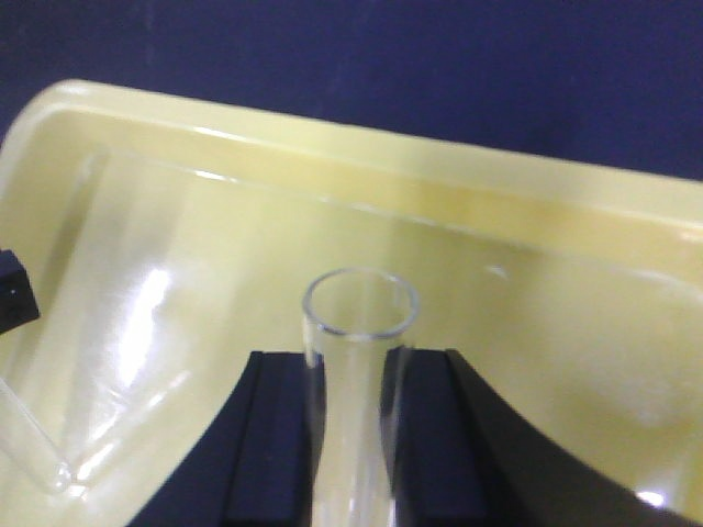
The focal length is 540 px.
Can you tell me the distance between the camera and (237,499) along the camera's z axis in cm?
7.0

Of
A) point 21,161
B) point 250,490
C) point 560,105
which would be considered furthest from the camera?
point 21,161

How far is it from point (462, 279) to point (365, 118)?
8.1cm

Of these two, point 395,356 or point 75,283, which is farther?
point 75,283

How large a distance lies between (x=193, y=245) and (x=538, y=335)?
155 mm

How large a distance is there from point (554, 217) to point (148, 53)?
0.739 feet

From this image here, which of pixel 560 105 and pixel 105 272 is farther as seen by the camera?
pixel 105 272

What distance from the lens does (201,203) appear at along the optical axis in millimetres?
256

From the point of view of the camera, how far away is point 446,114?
22.0 cm

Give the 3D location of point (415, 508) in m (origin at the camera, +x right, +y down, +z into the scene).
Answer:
(0.008, 0.035, 0.072)

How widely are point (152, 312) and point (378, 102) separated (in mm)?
141

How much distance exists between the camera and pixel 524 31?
0.714 feet

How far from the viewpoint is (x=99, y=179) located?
11.02 inches

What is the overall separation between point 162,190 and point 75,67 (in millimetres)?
105

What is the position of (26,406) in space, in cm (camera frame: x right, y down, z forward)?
(-15.9, 7.9, 26.8)

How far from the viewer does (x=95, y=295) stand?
0.268 meters

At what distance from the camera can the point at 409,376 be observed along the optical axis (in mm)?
99

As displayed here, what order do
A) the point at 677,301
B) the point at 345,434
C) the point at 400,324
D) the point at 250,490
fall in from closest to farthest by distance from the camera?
the point at 250,490
the point at 345,434
the point at 400,324
the point at 677,301

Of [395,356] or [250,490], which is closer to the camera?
[250,490]

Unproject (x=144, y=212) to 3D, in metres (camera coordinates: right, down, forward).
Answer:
(-0.101, -0.016, 0.267)

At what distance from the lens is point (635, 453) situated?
0.569 feet

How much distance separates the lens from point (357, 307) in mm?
125

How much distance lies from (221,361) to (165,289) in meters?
0.047
